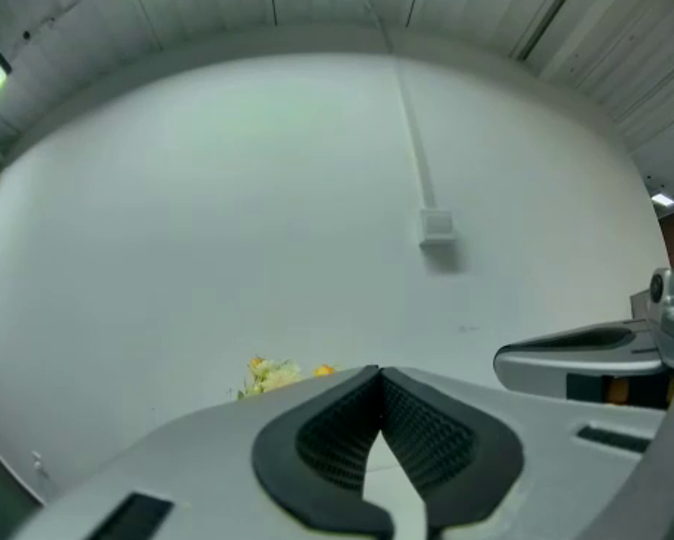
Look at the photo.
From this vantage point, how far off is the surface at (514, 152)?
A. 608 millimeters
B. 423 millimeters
A
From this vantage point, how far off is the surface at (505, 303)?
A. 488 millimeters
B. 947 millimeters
A
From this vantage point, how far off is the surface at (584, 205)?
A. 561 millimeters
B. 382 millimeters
A
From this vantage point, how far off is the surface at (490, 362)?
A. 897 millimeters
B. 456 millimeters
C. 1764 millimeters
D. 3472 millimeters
B
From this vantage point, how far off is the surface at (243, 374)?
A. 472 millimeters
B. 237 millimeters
A
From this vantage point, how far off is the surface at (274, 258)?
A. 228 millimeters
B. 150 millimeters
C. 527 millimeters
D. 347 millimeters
C
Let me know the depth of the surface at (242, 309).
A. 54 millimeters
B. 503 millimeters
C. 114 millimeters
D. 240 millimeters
B
